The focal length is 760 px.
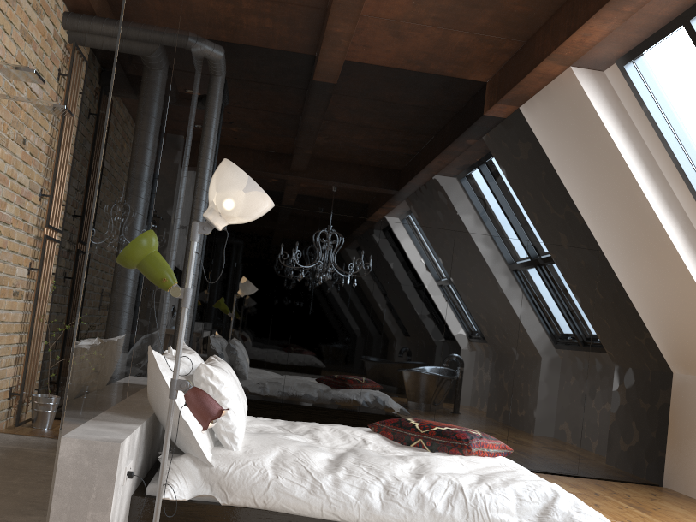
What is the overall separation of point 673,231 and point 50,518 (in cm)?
485

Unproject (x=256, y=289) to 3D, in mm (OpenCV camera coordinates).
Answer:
(-781, 245, 6440)

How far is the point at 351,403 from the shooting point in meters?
6.46

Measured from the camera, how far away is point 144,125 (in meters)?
3.50

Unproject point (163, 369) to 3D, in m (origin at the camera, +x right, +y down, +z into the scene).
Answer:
(-0.79, 0.46, 3.22)

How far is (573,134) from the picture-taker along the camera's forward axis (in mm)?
6268

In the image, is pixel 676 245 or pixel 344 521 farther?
pixel 676 245

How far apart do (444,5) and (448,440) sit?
3.05m

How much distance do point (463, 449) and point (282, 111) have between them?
3.60 meters

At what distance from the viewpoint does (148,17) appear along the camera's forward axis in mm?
3271

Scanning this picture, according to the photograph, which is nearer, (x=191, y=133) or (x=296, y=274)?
(x=191, y=133)

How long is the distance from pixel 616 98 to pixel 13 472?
4.85 m

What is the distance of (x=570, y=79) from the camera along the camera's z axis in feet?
19.3

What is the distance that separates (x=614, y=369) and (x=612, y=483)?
3.21 feet

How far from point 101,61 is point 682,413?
19.1 feet

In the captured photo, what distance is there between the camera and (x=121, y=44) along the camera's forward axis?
2.80 metres

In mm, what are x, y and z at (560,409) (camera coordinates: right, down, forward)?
(1858, 1303, 6688)

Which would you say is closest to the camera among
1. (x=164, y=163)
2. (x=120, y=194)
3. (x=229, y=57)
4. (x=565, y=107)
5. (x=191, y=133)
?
(x=120, y=194)

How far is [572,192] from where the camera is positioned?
679 cm

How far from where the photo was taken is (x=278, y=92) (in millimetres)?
6603

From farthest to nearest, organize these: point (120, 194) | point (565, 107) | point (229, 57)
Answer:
point (229, 57) > point (565, 107) > point (120, 194)

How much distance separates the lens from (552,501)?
3389 mm

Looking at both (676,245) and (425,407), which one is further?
(425,407)
